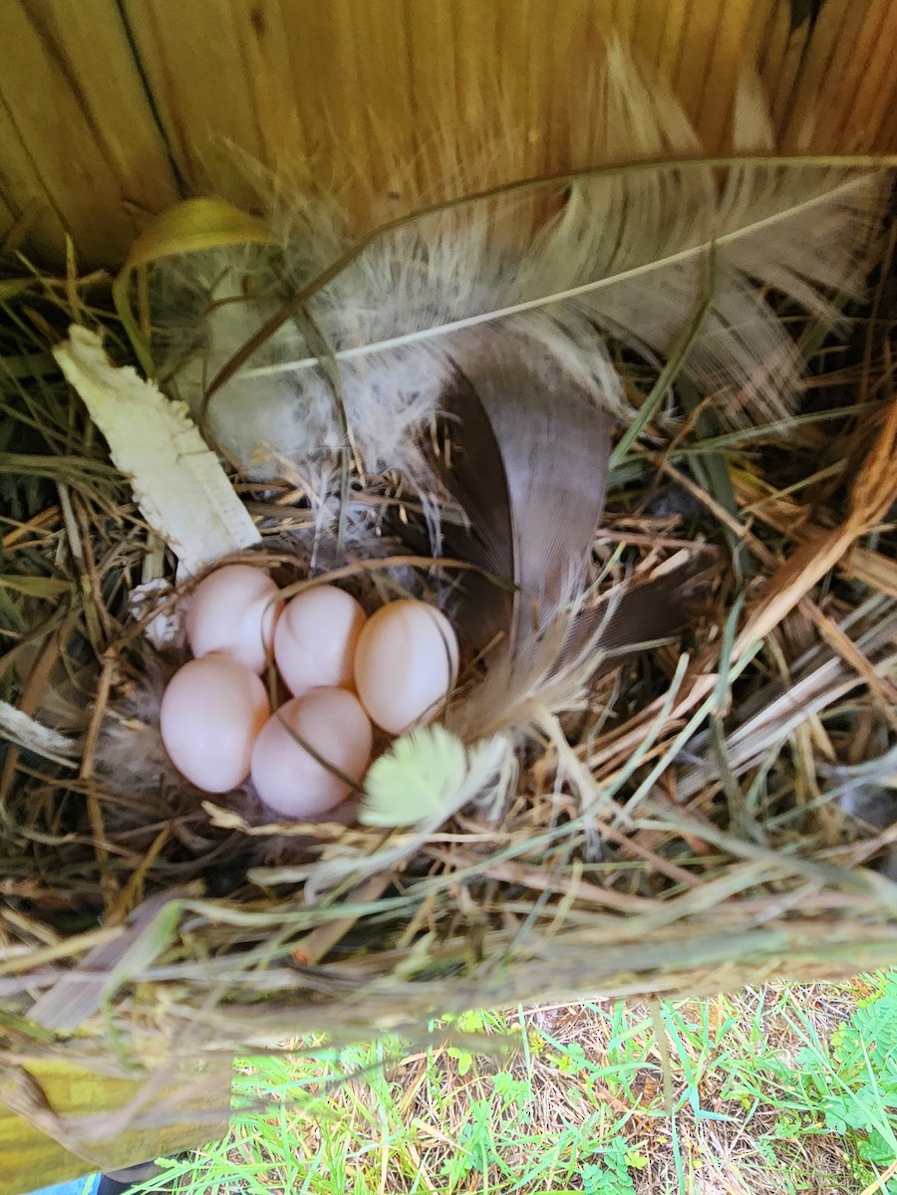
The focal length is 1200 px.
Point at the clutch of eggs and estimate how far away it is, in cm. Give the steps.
Pixel: (317, 679)
Endpoints: (159, 722), (455, 647)
Apparent span = √((455 − 159)² + (722 − 647)²) = 305 px
Real span ≈ 4.0 cm
Depth = focal length × real span / apparent span = 1200 × 4.0 / 305 = 15.7 cm
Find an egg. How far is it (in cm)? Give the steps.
Pixel: (213, 721)
Endpoints: (207, 791), (217, 652)
Apparent span = √((217 − 207)² + (791 − 652)²) = 139 px
Real span ≈ 1.8 cm
Depth = focal length × real span / apparent span = 1200 × 1.8 / 139 = 15.5 cm
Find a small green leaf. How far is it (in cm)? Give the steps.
Pixel: (427, 777)
Endpoints: (361, 805), (504, 745)
Apparent span = √((504 − 361)² + (805 − 745)²) = 155 px
Real span ≈ 1.7 cm
Depth = focal length × real span / apparent span = 1200 × 1.7 / 155 = 13.2 cm
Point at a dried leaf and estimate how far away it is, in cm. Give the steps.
Pixel: (157, 456)
Endpoints: (70, 330), (229, 552)
Apparent span = √((229 − 70)² + (552 − 330)²) = 273 px
Real span ≈ 3.8 cm
Depth = focal length × real span / apparent span = 1200 × 3.8 / 273 = 16.7 cm
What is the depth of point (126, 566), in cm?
17.3
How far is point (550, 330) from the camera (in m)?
0.16
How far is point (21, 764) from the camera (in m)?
0.16
